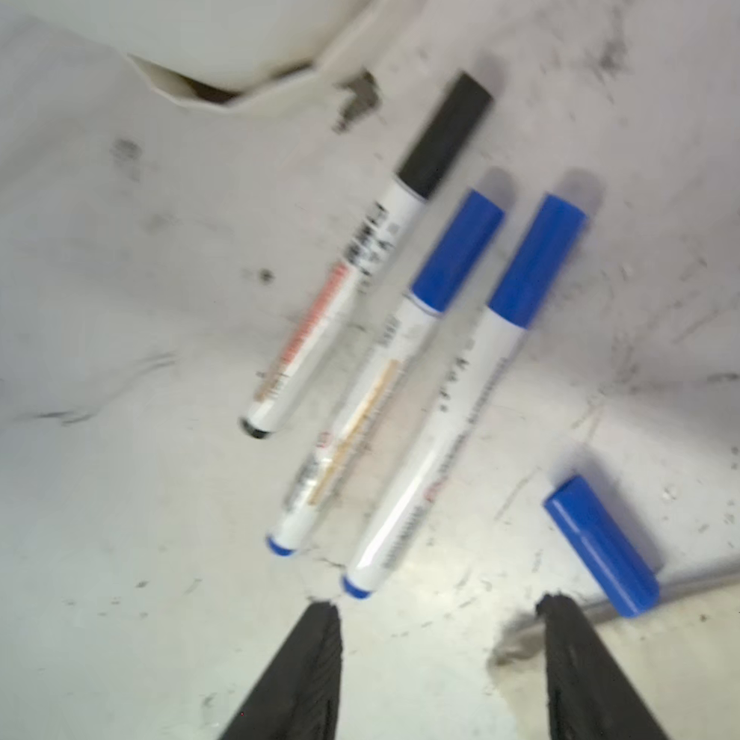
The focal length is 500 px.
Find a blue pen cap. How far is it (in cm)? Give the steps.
Location: (466, 237)
Edges: (425, 304), (489, 199)
Size in pixels = √((489 - 425)² + (304 - 199)²) = 123 px
Real size ≈ 3.4 cm
Depth = focal length · real size / size in pixels = 500 · 3.4 / 123 = 13.8 cm
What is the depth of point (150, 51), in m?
0.152
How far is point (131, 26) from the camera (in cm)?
13.6
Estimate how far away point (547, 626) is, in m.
0.094
